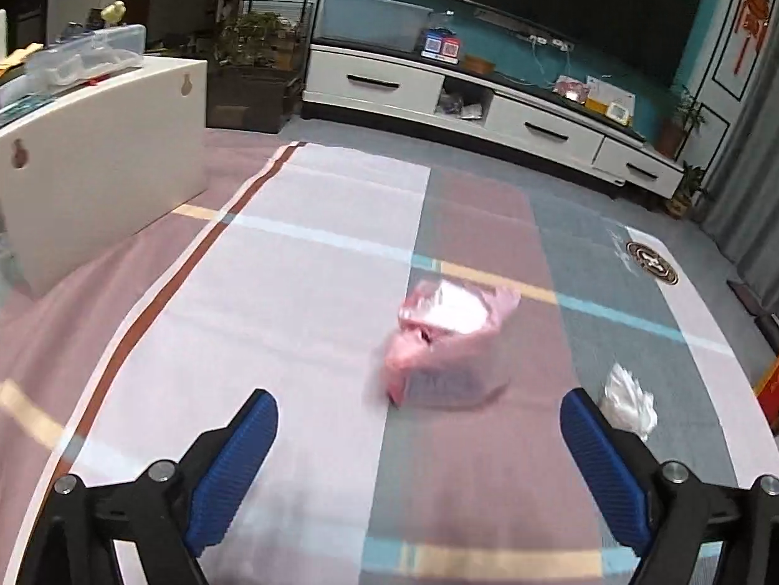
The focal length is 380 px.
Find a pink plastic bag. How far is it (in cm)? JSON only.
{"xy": [440, 360], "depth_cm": 17.4}
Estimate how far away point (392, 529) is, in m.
0.146
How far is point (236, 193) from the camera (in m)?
0.304
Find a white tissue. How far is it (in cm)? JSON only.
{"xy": [627, 407], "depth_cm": 18.5}
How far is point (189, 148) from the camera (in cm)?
25.6
